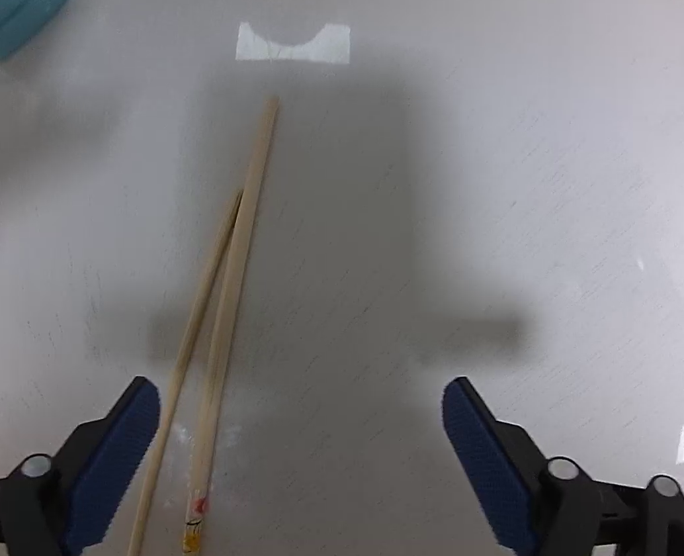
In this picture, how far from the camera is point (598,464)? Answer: 0.153 meters
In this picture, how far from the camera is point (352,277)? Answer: 0.154 meters
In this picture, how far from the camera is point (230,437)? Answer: 0.144 meters
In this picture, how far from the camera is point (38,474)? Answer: 0.058 meters
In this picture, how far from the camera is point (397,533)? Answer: 0.144 meters
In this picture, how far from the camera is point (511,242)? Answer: 0.161 meters
